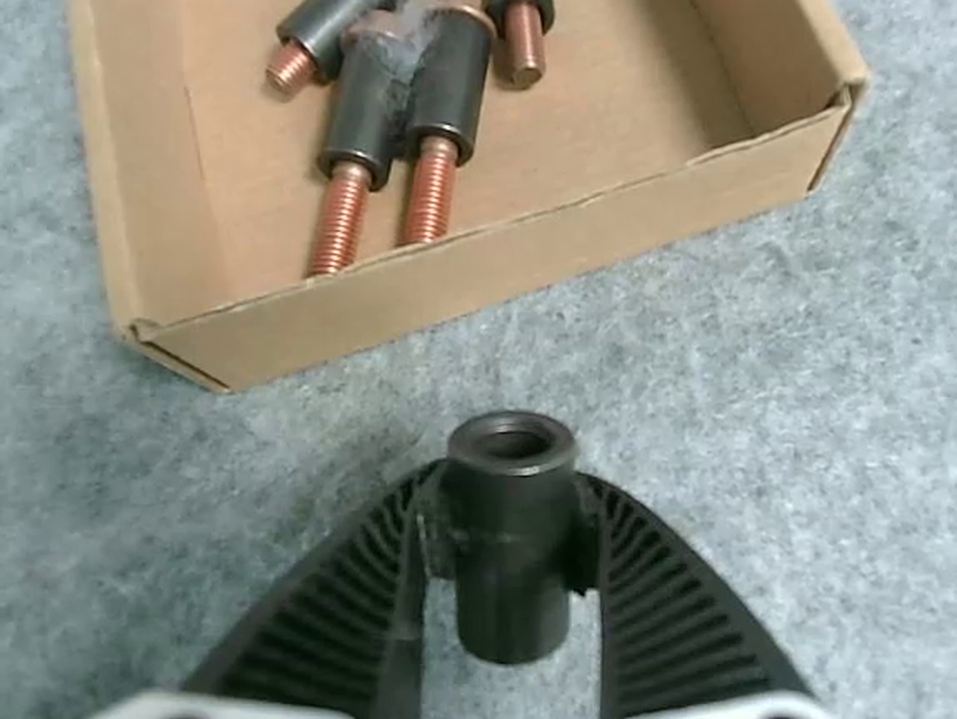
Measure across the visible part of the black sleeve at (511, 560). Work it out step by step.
Physical size ~ 4.0 cm
Endpoints: (511, 411), (511, 664)
Size in the image = 664 - 411 = 253 px
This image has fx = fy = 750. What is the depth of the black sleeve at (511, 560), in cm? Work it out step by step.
Depth = focal length * physical size / size in the image = 750 * 4.0 / 253 = 11.9 cm
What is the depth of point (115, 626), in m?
0.158
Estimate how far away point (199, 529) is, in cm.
16.4
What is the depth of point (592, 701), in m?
0.145
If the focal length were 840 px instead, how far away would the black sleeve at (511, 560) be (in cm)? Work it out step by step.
Depth = focal length * physical size / size in the image = 840 * 4.0 / 253 = 13.3 cm
